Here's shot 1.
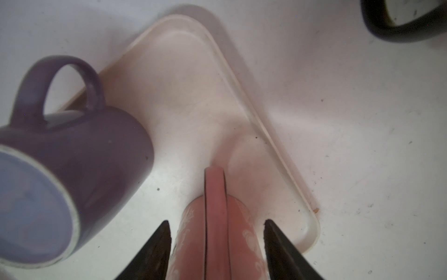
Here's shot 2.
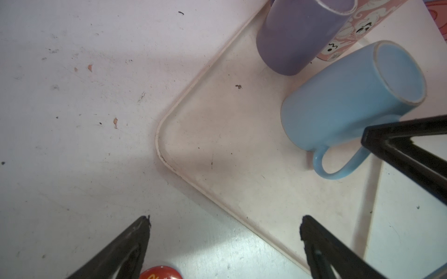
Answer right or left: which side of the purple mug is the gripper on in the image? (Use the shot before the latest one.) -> right
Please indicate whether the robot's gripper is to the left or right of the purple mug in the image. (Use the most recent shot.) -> left
